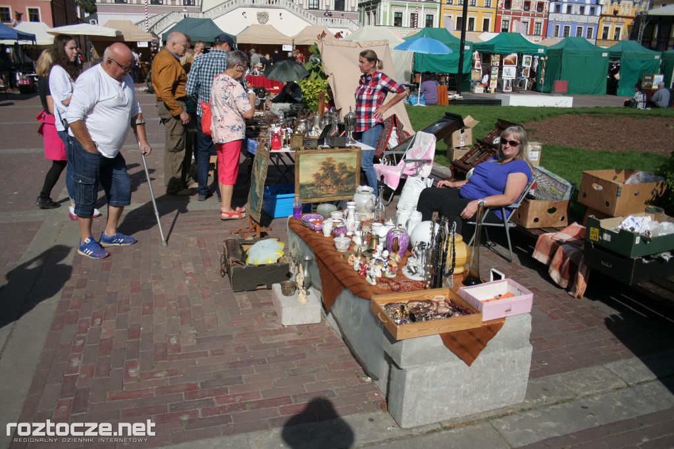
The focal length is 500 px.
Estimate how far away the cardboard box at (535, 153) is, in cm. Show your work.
Opposite edges: (534, 141), (534, 165)
Actual size ~ 34.7 cm
Size in the image = 165 - 141 = 24 px
Depth = focal length * actual size / size in the image = 500 * 34.7 / 24 = 722.9 cm
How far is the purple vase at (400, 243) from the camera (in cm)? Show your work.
Opposite edges: (401, 228), (401, 258)
Actual size ~ 23.6 cm
Size in the image = 258 - 228 = 30 px
Depth = focal length * actual size / size in the image = 500 * 23.6 / 30 = 393.3 cm
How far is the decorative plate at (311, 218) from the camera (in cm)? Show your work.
Opposite edges: (301, 219), (323, 219)
Actual size ~ 21.0 cm
Size in the image = 323 - 301 = 22 px
Depth = focal length * actual size / size in the image = 500 * 21.0 / 22 = 477.3 cm
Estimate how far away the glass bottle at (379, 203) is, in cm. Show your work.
Opposite edges: (382, 182), (379, 222)
Actual size ~ 38.5 cm
Size in the image = sqrt((382 - 379)**2 + (222 - 182)**2) = 40 px
Depth = focal length * actual size / size in the image = 500 * 38.5 / 40 = 481.2 cm
